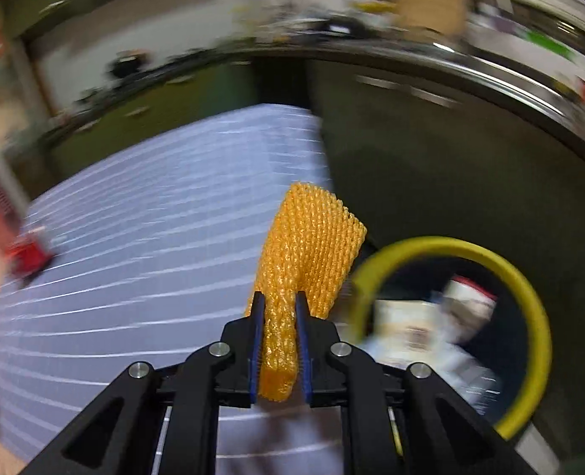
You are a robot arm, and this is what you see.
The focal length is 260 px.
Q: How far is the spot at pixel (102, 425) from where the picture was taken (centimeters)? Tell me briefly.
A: Roughly 3.9 cm from the viewpoint.
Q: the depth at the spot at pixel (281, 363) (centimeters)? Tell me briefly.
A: 10.0 cm.
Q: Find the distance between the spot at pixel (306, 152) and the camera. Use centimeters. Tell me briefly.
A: 37.5 cm from the camera.
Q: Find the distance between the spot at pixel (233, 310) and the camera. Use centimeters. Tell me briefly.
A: That's 19.1 cm.
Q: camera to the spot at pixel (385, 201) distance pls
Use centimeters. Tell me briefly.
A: Depth: 81.6 cm.
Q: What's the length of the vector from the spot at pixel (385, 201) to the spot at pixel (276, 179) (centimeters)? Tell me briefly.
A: Around 61.4 cm.
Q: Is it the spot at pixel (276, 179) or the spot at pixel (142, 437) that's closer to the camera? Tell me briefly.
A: The closer one is the spot at pixel (142, 437).
